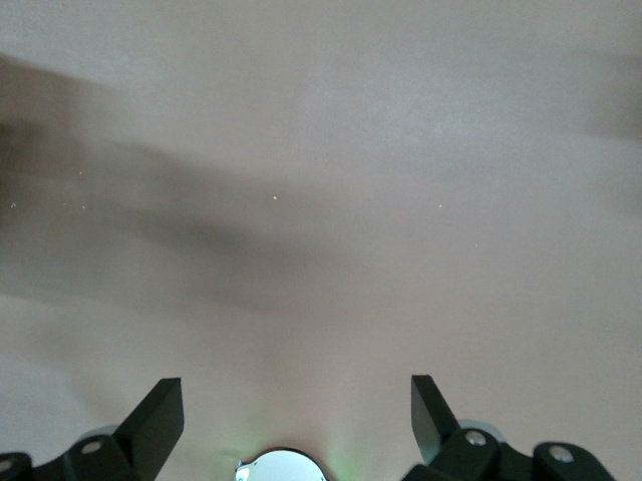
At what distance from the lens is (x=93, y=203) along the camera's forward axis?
2.047ft

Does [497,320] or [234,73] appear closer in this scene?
[234,73]

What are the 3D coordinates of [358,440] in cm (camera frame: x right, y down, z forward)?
(6.3, 35.9, 69.7)

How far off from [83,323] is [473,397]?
693 mm

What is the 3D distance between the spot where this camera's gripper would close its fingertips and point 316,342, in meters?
0.50

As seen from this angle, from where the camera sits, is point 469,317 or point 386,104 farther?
point 469,317

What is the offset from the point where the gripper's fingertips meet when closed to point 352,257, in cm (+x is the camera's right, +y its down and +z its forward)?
(5.6, -3.6, 44.5)

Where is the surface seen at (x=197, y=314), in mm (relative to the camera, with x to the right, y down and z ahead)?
(-215, 123, 660)

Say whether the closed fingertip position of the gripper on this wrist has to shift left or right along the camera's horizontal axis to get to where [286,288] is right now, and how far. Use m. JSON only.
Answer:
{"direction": "left", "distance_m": 0.049}

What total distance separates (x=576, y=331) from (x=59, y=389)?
0.92 m

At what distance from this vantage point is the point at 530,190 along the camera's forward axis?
1.837ft

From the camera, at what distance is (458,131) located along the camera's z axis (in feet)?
1.80

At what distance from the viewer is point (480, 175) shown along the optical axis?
22.08 inches

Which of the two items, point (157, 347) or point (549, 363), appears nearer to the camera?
point (549, 363)

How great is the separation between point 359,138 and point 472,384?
0.44 metres

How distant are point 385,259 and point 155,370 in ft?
1.50

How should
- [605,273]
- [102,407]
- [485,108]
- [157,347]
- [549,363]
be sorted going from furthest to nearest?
[102,407], [157,347], [549,363], [605,273], [485,108]

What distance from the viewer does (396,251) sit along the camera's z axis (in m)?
0.60

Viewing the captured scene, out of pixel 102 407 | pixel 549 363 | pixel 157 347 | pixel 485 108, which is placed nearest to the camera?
pixel 485 108

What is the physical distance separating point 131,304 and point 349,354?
15.09 inches

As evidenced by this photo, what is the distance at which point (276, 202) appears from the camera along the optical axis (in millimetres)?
598

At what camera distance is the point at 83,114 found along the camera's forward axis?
0.59 meters

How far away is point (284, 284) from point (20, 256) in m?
0.46

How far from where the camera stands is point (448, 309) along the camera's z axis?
2.024ft

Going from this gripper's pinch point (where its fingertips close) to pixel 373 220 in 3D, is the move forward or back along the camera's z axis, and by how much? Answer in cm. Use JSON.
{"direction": "forward", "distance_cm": 42.8}

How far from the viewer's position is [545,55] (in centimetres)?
51.4

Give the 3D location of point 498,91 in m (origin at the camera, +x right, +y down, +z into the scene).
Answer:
(0.240, -0.207, 0.531)
